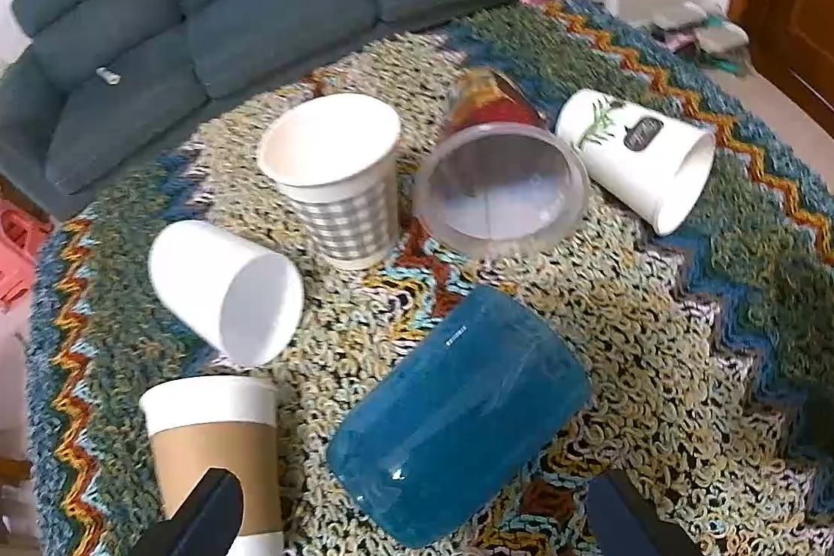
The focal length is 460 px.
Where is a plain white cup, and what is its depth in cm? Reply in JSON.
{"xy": [235, 291], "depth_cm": 21.0}
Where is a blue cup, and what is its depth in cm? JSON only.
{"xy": [432, 444], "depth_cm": 17.0}
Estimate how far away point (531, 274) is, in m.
0.251
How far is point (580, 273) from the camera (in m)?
0.247
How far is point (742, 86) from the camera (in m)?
1.143
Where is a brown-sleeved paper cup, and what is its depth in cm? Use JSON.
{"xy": [214, 420], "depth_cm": 18.3}
